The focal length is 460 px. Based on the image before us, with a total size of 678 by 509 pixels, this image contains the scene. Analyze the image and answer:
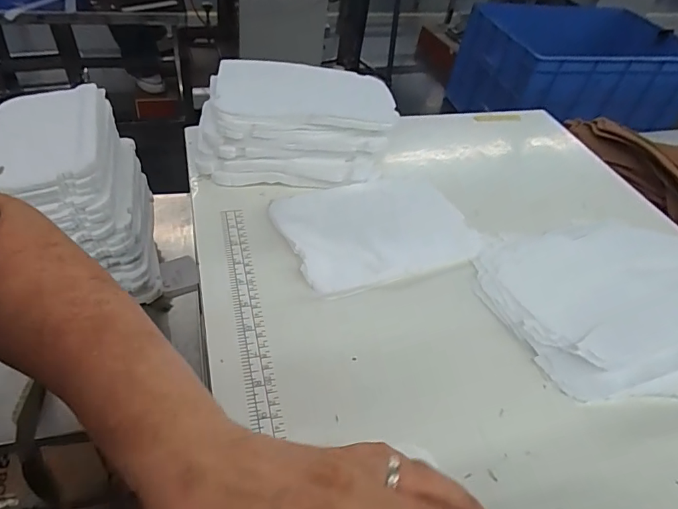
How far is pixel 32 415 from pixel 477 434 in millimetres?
519

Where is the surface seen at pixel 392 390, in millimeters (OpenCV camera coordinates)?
(40, 103, 355)

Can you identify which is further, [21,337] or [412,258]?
[412,258]

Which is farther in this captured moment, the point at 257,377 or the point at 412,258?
the point at 412,258

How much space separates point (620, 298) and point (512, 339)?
0.353 feet

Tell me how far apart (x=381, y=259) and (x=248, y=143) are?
0.18 metres

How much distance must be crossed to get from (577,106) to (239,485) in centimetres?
195.5

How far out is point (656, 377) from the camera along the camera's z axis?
14.54 inches

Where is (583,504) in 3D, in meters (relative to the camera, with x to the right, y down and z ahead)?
(0.160, 0.164, 0.317)

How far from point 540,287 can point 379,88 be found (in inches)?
12.24

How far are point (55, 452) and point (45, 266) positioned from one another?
0.61 m

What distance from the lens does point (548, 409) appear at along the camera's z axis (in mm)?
363

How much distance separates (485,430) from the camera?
0.34 meters

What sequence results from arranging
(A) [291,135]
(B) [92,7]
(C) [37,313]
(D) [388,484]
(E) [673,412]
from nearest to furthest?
(D) [388,484]
(C) [37,313]
(E) [673,412]
(A) [291,135]
(B) [92,7]

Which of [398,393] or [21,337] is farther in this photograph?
[398,393]

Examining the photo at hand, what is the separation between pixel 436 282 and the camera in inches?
17.37

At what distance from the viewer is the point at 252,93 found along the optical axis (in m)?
0.56

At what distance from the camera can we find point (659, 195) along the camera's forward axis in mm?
930

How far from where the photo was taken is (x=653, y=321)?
1.322 feet

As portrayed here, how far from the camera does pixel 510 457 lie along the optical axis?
33.1 cm

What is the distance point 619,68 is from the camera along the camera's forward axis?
175.5 centimetres

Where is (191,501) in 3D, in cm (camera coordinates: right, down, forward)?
(-6.2, 10.4, 19.0)

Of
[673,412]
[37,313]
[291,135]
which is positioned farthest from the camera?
[291,135]
